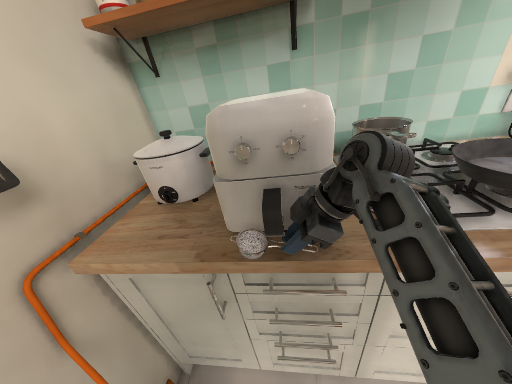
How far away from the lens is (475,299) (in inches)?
5.19

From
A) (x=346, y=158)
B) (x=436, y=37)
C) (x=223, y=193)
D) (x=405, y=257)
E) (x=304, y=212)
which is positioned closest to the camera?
(x=405, y=257)

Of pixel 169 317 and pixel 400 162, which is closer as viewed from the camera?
pixel 400 162

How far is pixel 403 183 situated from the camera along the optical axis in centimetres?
18.8

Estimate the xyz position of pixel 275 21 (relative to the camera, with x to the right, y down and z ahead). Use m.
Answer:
(0.071, -0.617, 0.672)

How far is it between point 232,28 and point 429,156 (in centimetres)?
88.5

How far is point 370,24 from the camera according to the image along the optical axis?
65.0 centimetres

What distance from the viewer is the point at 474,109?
74.3cm

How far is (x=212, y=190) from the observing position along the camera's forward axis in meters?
0.74

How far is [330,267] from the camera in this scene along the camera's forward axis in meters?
0.39

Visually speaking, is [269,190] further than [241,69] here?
No

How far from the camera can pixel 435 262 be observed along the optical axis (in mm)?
153

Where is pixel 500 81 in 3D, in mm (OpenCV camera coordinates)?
(912, -412, 693)

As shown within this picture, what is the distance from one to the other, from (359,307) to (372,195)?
1.606ft

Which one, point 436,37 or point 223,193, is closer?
point 223,193

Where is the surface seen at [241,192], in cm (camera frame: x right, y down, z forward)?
(-3.1, 0.1, 40.3)

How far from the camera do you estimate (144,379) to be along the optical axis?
75.6cm

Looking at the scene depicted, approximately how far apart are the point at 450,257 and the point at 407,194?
0.06 metres

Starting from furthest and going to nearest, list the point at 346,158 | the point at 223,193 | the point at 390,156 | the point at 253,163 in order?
the point at 223,193
the point at 253,163
the point at 346,158
the point at 390,156

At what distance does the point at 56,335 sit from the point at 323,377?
1064 mm

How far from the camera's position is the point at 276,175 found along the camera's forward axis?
0.37 meters

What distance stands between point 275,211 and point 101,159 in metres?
0.67

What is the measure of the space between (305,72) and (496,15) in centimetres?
61.3
